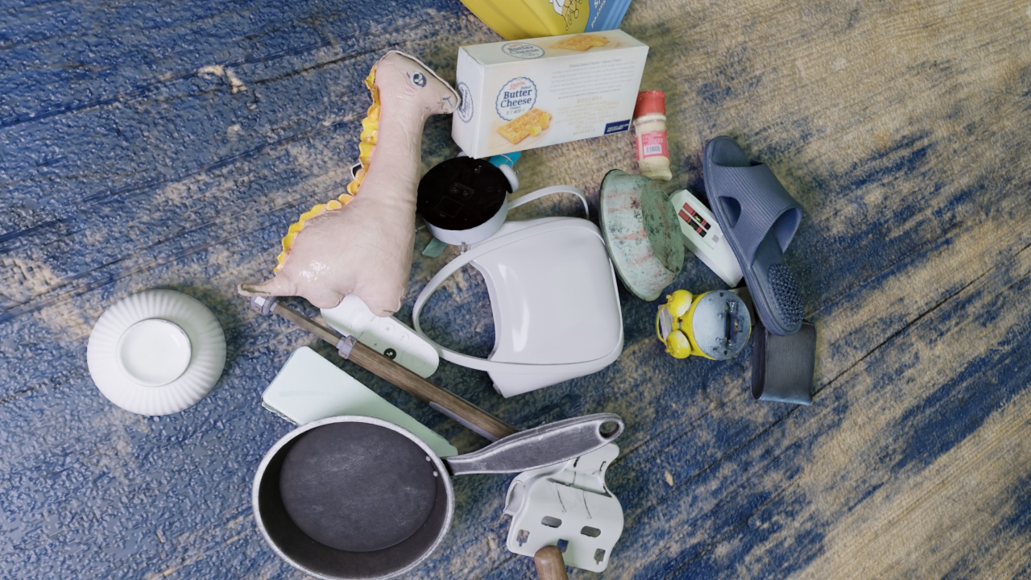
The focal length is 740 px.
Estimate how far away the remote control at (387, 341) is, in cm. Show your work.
Edge pixels: (320, 309), (435, 372)
Actual size across the line of sight: about 13.4 cm
Size in pixels = sqrt((435 - 320)^2 + (372 - 309)^2) = 131 px
Depth = focal length * actual size / size in pixels = 740 * 13.4 / 131 = 75.7 cm
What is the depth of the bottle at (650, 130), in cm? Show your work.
Edge pixels: (647, 90), (655, 180)
Actual size across the line of sight: about 10.8 cm
Size in pixels = sqrt((655 - 647)^2 + (180 - 90)^2) = 90 px
Depth = focal length * actual size / size in pixels = 740 * 10.8 / 90 = 88.8 cm
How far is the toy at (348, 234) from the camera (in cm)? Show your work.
Edge pixels: (449, 83), (312, 305)
Actual size across the line of sight: about 25.1 cm
Size in pixels = sqrt((449 - 312)^2 + (305 - 83)^2) = 261 px
Depth = focal length * actual size / size in pixels = 740 * 25.1 / 261 = 71.2 cm
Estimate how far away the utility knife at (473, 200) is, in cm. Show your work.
Edge pixels: (417, 188), (518, 187)
Actual size across the line of sight: about 11.0 cm
Size in pixels = sqrt((518 - 417)^2 + (188 - 187)^2) = 101 px
Depth = focal length * actual size / size in pixels = 740 * 11.0 / 101 = 80.6 cm
